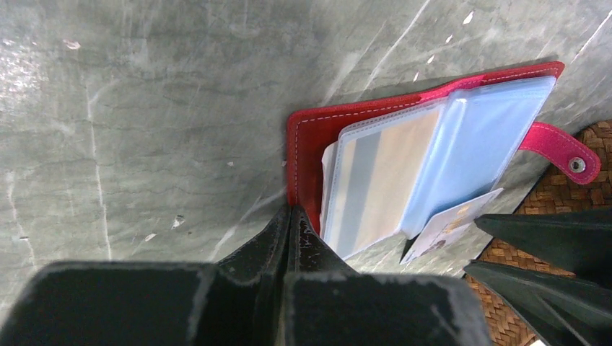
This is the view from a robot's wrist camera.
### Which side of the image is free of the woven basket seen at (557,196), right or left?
left

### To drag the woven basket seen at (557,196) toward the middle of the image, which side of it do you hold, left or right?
left

